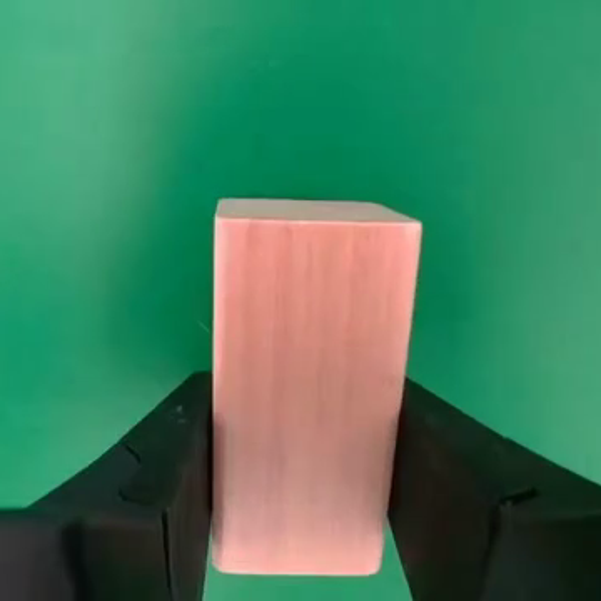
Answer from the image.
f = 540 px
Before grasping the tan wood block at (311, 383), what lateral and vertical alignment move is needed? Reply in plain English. Correction is 0.1 cm to the right and 1.7 cm up.
